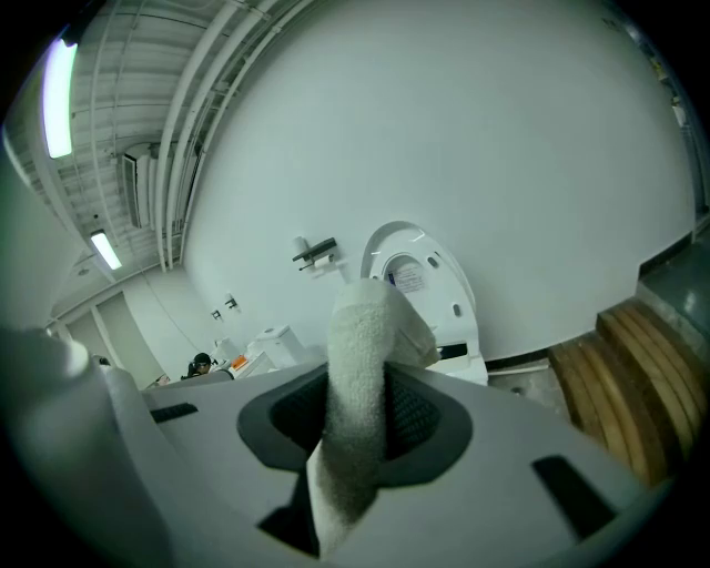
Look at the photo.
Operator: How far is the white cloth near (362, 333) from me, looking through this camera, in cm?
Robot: 9.2 cm
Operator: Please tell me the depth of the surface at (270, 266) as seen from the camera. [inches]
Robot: 49.9 in
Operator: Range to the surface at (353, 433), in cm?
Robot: 7.0 cm
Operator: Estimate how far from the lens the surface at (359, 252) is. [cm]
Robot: 88.2 cm
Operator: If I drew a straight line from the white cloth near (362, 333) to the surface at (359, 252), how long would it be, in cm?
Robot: 81.0 cm
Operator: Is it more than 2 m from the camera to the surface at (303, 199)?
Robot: no
